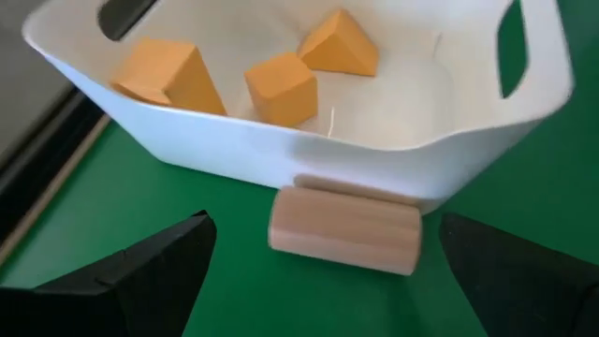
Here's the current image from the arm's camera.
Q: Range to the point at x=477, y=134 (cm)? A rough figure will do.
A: approx. 8 cm
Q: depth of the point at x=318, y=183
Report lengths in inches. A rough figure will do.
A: approx. 5 in
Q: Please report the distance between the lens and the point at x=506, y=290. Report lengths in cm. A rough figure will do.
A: approx. 8 cm
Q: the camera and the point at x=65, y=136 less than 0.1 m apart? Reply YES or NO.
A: NO
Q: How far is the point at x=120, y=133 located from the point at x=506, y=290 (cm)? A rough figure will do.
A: approx. 20 cm
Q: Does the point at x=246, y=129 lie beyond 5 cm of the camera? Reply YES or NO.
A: YES
